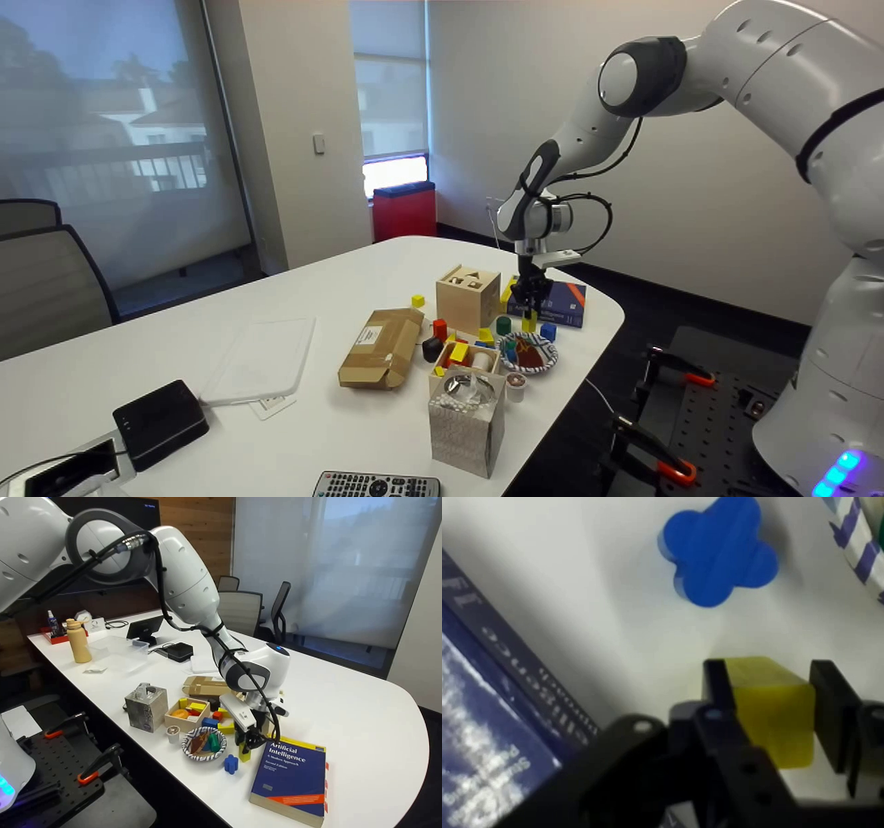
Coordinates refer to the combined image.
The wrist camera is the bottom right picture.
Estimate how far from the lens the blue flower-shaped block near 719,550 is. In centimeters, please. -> Estimated at 17.9 cm.
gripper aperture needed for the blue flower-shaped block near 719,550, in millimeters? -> About 34 mm.
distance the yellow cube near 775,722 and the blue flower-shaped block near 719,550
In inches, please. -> 2.6 in
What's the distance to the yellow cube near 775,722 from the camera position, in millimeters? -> 162 mm.
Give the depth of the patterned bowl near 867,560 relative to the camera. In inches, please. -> It's roughly 7.4 in from the lens.
